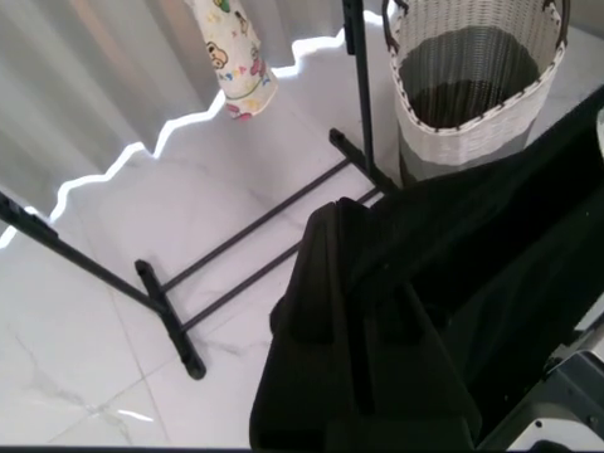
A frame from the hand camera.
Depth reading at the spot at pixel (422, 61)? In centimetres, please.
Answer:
Looks like 106.6 centimeters.
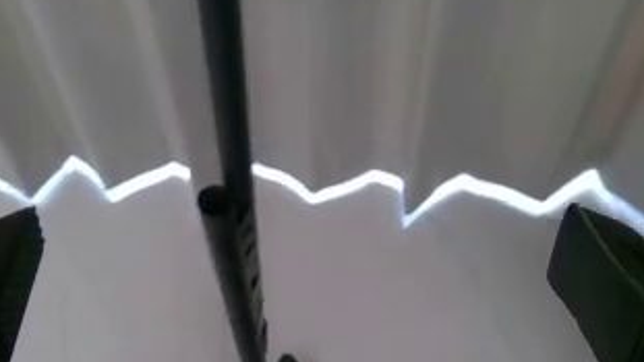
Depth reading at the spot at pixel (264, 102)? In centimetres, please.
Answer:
Looks like 119.8 centimeters.
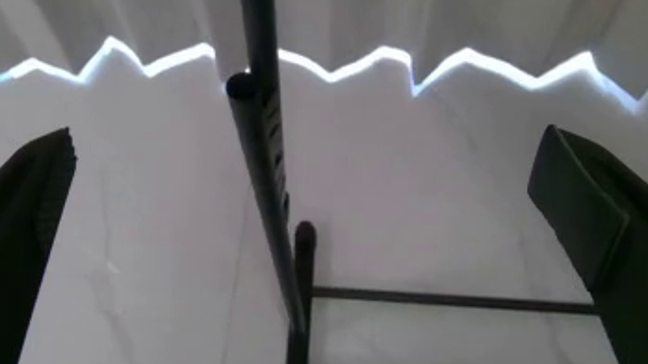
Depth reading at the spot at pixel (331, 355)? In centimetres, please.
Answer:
Looks like 104.4 centimeters.
